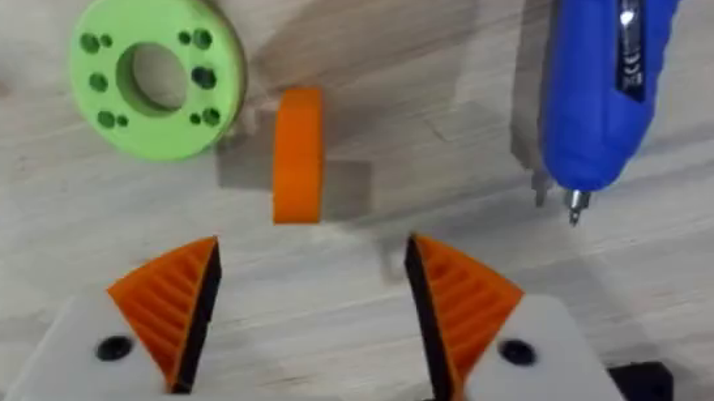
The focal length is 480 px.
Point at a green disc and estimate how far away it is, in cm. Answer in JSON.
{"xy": [161, 133], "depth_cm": 25.9}
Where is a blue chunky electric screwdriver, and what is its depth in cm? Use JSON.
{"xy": [611, 35], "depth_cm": 20.4}
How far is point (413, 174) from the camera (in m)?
0.281
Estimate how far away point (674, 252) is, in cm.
29.4
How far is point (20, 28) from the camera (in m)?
0.257
